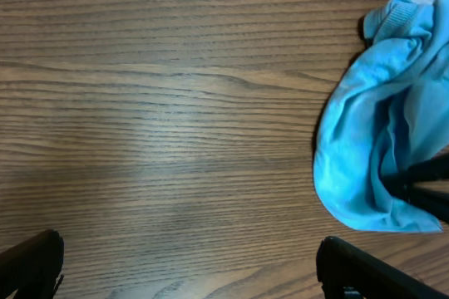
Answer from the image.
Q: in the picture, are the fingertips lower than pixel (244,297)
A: No
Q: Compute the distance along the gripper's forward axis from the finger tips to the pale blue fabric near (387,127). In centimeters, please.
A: 16
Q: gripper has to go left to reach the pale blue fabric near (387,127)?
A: No
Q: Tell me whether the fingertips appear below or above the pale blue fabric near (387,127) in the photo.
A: Below
